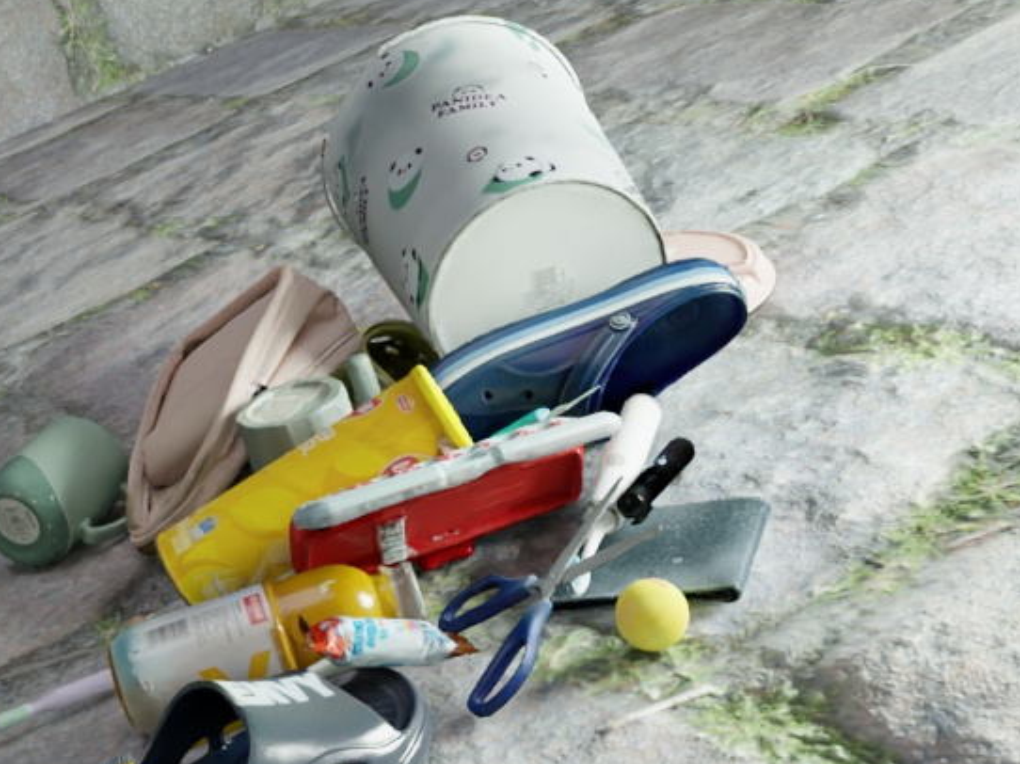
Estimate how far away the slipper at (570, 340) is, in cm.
121.5
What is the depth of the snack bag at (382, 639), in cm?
97.8
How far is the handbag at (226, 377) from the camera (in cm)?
131.0
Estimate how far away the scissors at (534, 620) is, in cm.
99.0
